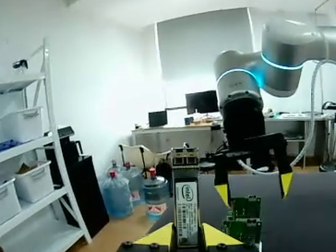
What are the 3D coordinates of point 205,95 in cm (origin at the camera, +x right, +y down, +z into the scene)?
(55.3, -46.5, 286.4)

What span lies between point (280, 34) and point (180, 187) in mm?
358

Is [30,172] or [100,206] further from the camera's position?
[100,206]

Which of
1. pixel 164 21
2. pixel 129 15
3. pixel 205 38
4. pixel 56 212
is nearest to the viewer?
pixel 56 212

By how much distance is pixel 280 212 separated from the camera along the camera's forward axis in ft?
1.481

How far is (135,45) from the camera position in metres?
3.223

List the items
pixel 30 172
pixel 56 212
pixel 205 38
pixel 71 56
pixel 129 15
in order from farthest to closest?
1. pixel 205 38
2. pixel 129 15
3. pixel 71 56
4. pixel 56 212
5. pixel 30 172

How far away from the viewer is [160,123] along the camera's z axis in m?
2.983

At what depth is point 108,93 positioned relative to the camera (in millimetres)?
2607

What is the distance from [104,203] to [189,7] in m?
2.984

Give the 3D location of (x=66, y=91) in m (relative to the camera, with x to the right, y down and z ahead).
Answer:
(-1.141, -0.413, 1.966)

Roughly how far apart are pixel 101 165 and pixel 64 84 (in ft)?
3.628

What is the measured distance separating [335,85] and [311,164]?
132.9 cm

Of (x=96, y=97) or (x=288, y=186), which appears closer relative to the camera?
(x=288, y=186)

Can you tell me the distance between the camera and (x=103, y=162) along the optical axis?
2.385 m

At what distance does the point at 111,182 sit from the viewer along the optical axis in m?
1.840

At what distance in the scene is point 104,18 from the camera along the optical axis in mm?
2487

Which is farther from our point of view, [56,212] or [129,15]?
[129,15]

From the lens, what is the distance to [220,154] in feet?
1.076

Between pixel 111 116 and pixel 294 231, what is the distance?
2.553m

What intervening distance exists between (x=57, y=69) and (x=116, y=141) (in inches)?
51.24

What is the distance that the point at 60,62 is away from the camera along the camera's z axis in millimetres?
1880

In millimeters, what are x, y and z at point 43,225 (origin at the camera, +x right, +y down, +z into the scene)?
(-1253, 907, 1430)
